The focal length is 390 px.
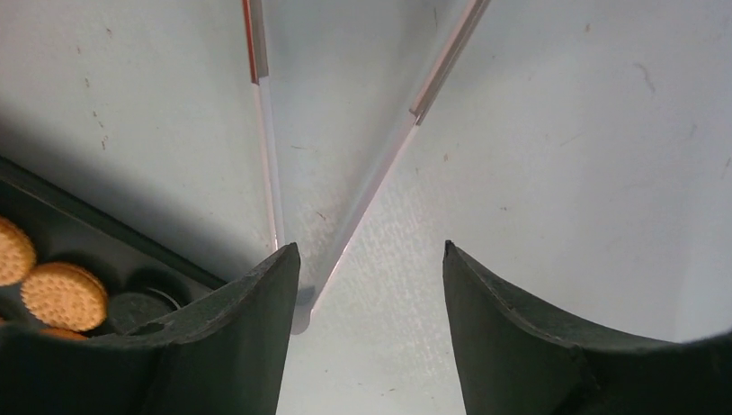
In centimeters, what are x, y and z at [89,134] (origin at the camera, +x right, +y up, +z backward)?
(-14.3, 3.8, -20.3)

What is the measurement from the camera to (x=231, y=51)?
18.2 centimetres

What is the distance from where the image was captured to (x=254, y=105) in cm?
19.4

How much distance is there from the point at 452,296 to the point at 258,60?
138 mm

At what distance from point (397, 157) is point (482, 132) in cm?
4.5

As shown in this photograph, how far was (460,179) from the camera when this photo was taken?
20.8cm

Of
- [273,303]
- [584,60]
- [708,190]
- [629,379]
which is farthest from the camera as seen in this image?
[708,190]

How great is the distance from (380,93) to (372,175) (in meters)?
0.044

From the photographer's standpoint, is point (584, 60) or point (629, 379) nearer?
point (629, 379)

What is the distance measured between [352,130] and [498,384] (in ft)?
0.467

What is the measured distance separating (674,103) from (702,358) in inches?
8.04

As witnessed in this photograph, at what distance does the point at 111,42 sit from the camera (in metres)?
0.182

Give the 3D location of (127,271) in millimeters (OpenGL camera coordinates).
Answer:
(-145, -39, -236)

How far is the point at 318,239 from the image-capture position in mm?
228

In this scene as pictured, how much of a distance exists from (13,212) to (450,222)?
0.816ft

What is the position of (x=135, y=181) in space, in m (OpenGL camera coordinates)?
(-0.126, 0.014, -0.214)

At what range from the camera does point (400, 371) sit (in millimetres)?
277

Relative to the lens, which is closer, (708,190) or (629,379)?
(629,379)

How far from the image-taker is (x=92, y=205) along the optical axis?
22.1 cm

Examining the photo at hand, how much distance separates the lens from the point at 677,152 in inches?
7.80

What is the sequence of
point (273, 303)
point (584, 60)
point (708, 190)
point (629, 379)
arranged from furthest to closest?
point (708, 190), point (584, 60), point (273, 303), point (629, 379)

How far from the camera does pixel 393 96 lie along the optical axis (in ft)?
0.622

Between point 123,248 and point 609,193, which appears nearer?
point 609,193
